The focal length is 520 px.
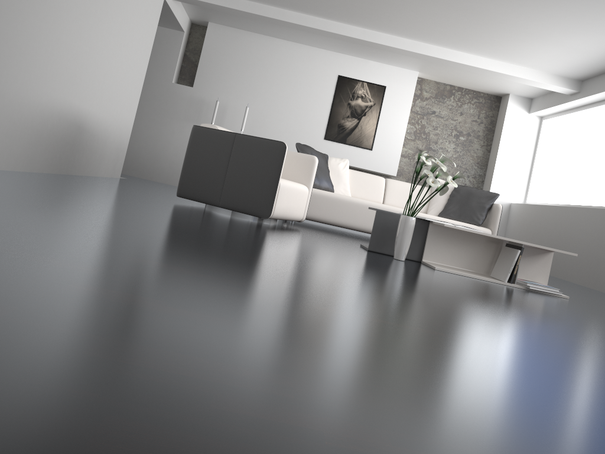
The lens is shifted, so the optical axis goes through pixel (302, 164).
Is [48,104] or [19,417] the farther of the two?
[48,104]

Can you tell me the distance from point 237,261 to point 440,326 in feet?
2.49

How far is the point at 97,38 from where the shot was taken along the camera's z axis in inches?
183

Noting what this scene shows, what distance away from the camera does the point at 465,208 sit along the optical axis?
5.67 m

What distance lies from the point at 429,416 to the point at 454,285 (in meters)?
2.08

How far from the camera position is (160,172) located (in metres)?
7.66

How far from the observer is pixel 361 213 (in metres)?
5.32

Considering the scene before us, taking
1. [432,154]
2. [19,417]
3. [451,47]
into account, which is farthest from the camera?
[432,154]

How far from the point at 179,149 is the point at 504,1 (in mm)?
4830

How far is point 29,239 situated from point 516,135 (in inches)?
302

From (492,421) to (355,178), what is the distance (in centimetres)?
512

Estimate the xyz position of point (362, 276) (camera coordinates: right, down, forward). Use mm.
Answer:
(265, 496, 2297)

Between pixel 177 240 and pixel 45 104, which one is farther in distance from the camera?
pixel 45 104

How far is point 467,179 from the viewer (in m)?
8.16

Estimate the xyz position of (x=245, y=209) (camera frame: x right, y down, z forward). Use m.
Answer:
(-0.44, 0.35, 4.05)

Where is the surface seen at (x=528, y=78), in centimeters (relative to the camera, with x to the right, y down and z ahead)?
(288, -109, 663)

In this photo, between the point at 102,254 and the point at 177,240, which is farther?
the point at 177,240

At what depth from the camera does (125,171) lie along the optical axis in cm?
763

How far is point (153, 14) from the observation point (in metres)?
6.08

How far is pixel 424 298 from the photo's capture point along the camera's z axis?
6.83ft

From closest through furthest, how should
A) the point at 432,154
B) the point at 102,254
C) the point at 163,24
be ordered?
the point at 102,254
the point at 163,24
the point at 432,154

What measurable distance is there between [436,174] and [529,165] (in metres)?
4.93

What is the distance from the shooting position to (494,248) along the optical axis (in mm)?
3838
